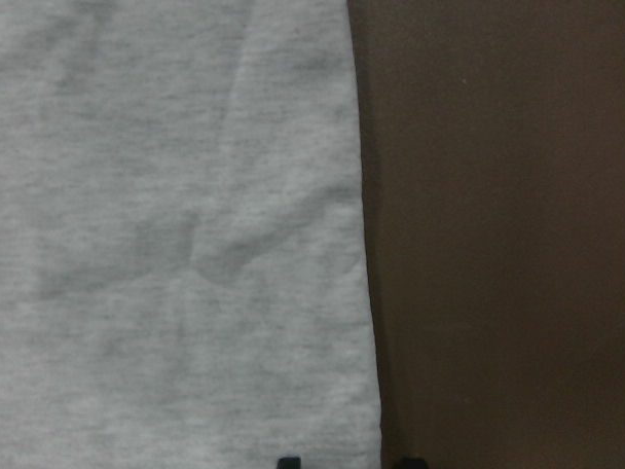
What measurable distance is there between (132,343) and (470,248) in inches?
4.35

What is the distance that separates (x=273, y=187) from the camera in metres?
0.148

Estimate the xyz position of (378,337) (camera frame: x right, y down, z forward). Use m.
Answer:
(0.021, 0.033, 0.151)

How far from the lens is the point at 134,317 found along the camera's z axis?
0.150 meters

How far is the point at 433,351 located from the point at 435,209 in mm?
45

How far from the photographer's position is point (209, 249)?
0.149m

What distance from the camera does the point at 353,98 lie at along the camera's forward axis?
0.482ft

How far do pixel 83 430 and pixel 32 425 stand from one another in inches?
0.65

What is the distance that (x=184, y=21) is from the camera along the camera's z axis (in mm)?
148

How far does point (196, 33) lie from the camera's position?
14.8 cm

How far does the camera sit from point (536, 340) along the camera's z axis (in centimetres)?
15.0

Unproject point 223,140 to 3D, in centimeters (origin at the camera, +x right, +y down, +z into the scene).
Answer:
(-2.8, -2.9, 14.8)

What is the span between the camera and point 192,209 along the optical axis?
0.149 m

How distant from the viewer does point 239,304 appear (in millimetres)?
149

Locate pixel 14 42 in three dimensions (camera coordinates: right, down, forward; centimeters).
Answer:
(-9.4, -6.1, 14.9)

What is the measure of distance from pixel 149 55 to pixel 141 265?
66mm

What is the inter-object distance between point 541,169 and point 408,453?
0.099 metres

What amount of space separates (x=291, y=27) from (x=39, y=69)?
8.1 cm
